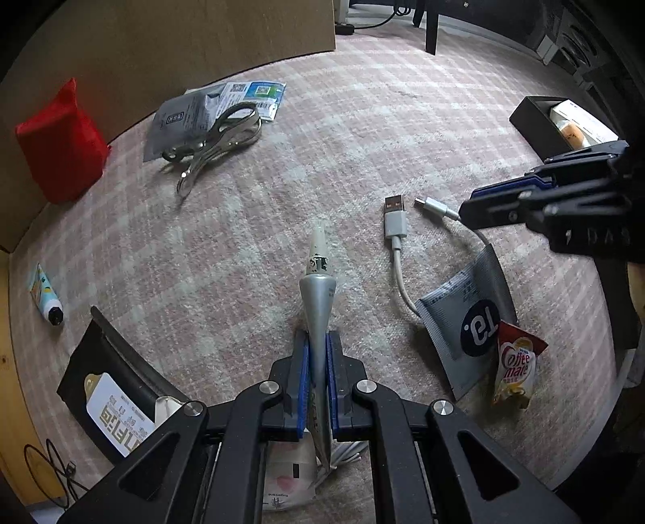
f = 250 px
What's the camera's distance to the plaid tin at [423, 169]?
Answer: I can't spot any plaid tin.
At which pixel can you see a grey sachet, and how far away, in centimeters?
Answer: [468, 323], 12.5 cm
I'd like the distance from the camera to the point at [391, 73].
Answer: About 18.3 cm from the camera.
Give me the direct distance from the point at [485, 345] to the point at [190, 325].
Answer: About 17.8 cm apart.
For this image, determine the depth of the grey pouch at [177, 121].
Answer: Close to 14.8 cm.
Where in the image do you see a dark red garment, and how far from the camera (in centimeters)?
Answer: I can't spot any dark red garment.
